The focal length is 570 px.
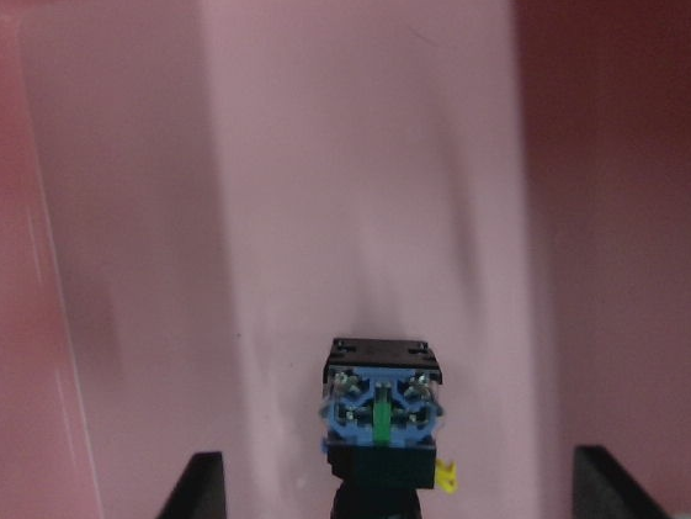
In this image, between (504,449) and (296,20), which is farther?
(504,449)

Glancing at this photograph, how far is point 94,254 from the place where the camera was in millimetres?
190

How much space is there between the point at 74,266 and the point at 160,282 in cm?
2.9

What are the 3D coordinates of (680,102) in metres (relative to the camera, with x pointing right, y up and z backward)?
(0.105, 0.049, -0.178)

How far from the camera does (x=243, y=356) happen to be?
0.195 meters

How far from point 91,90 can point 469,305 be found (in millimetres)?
140

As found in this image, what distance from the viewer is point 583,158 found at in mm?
181

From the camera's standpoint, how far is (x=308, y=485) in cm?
20.2

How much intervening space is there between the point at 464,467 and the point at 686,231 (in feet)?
0.355

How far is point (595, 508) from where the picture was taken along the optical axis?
0.433 feet

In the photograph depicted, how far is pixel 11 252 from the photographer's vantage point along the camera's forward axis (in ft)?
0.580

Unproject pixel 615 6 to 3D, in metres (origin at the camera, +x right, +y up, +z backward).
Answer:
(0.083, 0.078, -0.174)

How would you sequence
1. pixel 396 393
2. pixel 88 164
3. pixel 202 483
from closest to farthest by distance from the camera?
pixel 202 483, pixel 396 393, pixel 88 164

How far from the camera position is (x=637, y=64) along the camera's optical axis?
17.7 centimetres

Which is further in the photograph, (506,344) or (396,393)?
(506,344)

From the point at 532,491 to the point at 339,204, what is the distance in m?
0.121

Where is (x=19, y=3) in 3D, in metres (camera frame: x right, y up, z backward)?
(-0.101, 0.079, -0.176)

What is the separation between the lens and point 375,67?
0.586ft

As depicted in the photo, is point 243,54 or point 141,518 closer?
point 243,54

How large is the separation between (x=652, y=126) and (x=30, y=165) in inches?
7.83

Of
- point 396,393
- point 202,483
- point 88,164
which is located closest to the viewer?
point 202,483

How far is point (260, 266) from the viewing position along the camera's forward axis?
19.0 cm

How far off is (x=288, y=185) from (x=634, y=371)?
0.432ft
